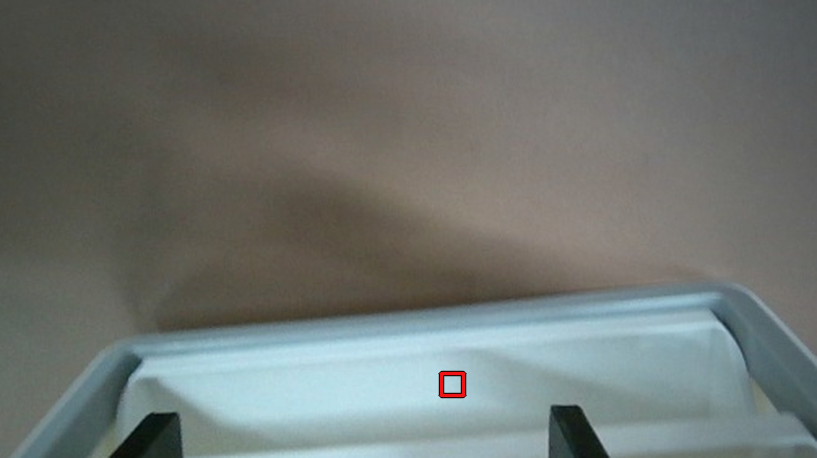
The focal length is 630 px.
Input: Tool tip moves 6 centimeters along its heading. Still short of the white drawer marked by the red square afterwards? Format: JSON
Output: {"result": true}
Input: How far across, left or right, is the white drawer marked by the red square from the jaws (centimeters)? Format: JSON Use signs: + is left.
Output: {"left_cm": -2.8}
